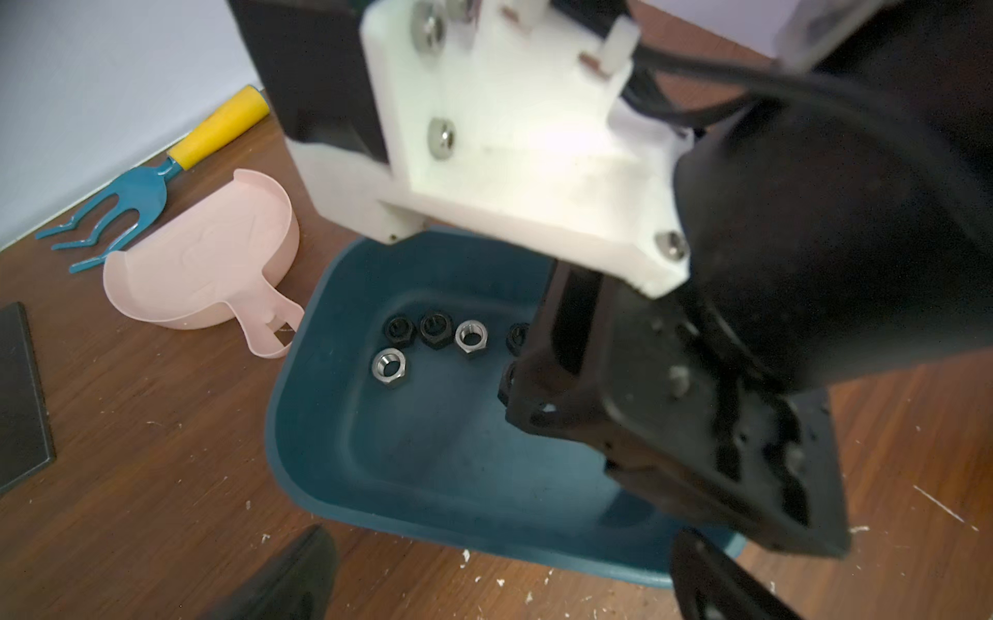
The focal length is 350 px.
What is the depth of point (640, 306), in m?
0.065
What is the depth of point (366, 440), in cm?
23.6
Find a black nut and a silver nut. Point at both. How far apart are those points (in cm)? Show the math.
Black nut: pixel (436, 328), depth ≈ 25.8 cm
Silver nut: pixel (388, 356), depth ≈ 25.1 cm
Difference across the image ≈ 3.8 cm
Depth difference = 25.8 - 25.1 = 0.7 cm
Distance = sqrt(difference across the image^2 + depth difference^2) = sqrt(3.8^2 + 0.7^2) = 3.9 cm
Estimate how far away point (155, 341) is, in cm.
26.7
